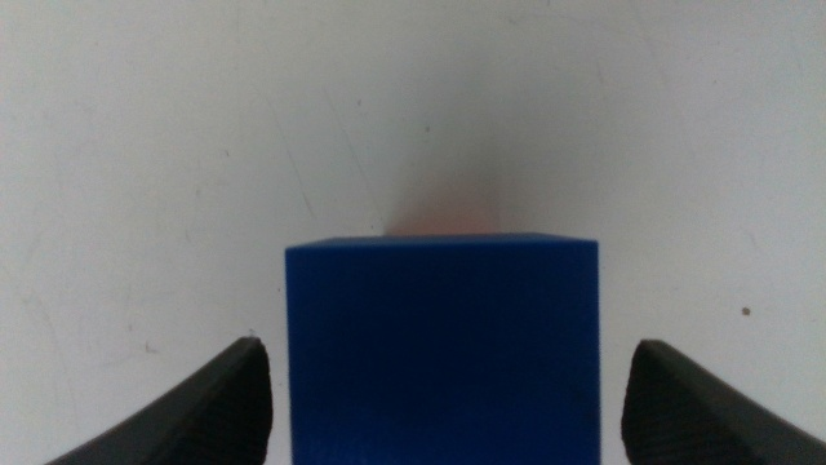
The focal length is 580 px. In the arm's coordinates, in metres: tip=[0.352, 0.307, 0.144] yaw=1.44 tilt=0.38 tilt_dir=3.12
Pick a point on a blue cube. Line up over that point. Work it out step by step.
Blue cube: pixel (443, 324)
Going straight down, the gripper lands at: (444, 367)
Gap right in the image ≈ 0.000 m
Gap up in the image ≈ 0.009 m
Image right, in the arm's axes = (cos(yaw), sin(yaw)) = (cos(1.44), sin(1.44)) = (0.130, 0.991)
Image up, in the arm's axes = (-sin(yaw), cos(yaw)) = (-0.991, 0.130)
Move = gap right × image right + gap up × image up = 0.000 × (0.130, 0.991) + 0.009 × (-0.991, 0.130) = (-0.009, 0.001) m
Target = tip + move = (0.352, 0.307) + (-0.009, 0.001) = (0.343, 0.308) m
Length of the move = √((-0.009)² + 0.001²) = 0.009 m
Already lined up (within 0.02 m)? 0.009 < 0.02, so yes
